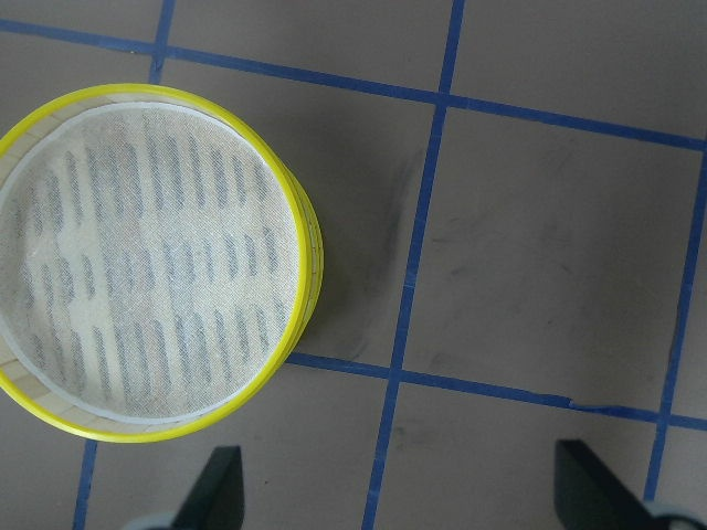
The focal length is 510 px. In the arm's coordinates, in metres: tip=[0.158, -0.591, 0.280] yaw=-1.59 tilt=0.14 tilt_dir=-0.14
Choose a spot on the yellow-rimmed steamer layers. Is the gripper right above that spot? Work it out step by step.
Yellow-rimmed steamer layers: pixel (145, 266)
Going straight down, the gripper lands at: (366, 347)
Offset right in the image ≈ -0.151 m
Offset up in the image ≈ 0.068 m
Image right, in the arm's axes = (cos(yaw), sin(yaw)) = (cos(-1.59), sin(-1.59)) = (-0.019, -1.000)
Image up, in the arm's axes = (-sin(yaw), cos(yaw)) = (1.000, -0.019)
Move = offset right × image right + offset up × image up = -0.151 × (-0.019, -1.000) + 0.068 × (1.000, -0.019) = (0.071, 0.150) m
Target = tip + move = (0.158, -0.591) + (0.071, 0.150) = (0.229, -0.441) m
Distance to move = √(0.071² + 0.150²) = 0.166 m
Lined up (within 0.02 m)? 0.166 ≥ 0.02, so no
